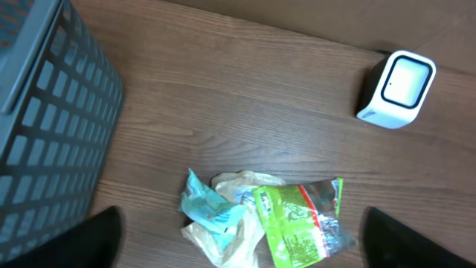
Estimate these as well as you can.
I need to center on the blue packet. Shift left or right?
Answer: Left
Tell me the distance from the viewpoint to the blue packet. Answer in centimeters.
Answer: 37.1 cm
